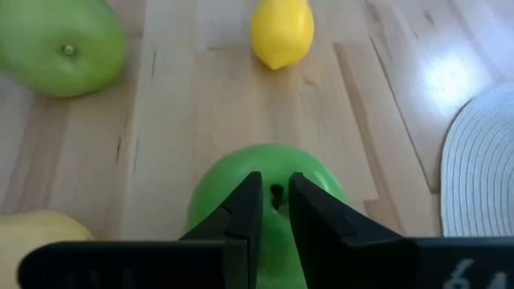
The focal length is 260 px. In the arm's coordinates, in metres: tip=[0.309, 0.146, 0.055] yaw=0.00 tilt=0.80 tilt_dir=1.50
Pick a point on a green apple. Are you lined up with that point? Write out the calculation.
Green apple: pixel (269, 173)
Where the gripper would land if it went straight down: (280, 191)
Gap right in the picture ~ -0.005 m
Gap up in the picture ~ 0.008 m
Picture right, in the arm's axes = (cos(yaw), sin(yaw)) = (cos(0.00), sin(0.00)) = (1.000, 0.000)
Picture up, in the arm's axes = (-sin(yaw), cos(yaw)) = (0.000, 1.000)
Move = gap right * picture right + gap up * picture up = -0.005 * (1.000, 0.000) + 0.008 * (0.000, 1.000) = (-0.005, 0.008) m
Goal = tip + move = (0.309, 0.146) + (-0.005, 0.008) = (0.304, 0.154) m
Length of the move = sqrt((-0.005)**2 + 0.008**2) = 0.009 m
Lined up (within 0.02 m)? 0.009 < 0.02, so yes
